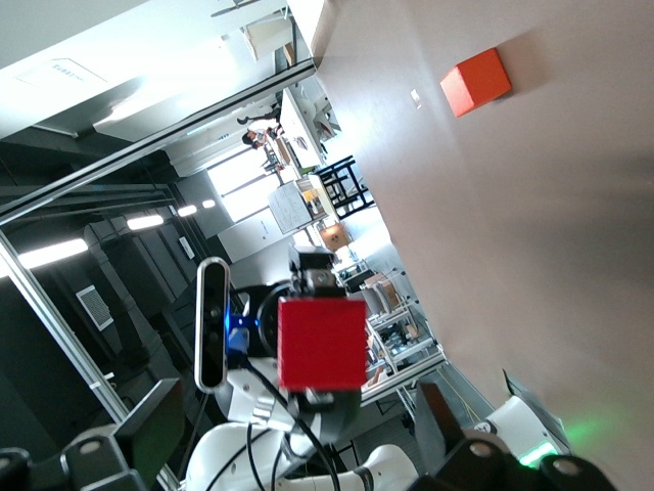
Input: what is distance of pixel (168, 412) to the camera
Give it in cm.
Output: approximately 13.5 cm
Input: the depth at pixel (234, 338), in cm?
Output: approximately 35.2 cm
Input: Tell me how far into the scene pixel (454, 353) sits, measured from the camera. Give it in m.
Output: approximately 1.326 m
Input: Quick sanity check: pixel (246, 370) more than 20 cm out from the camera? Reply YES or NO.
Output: YES
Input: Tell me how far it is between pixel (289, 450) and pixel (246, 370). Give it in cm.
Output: approximately 22.5 cm
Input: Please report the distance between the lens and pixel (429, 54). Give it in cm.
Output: approximately 56.9 cm
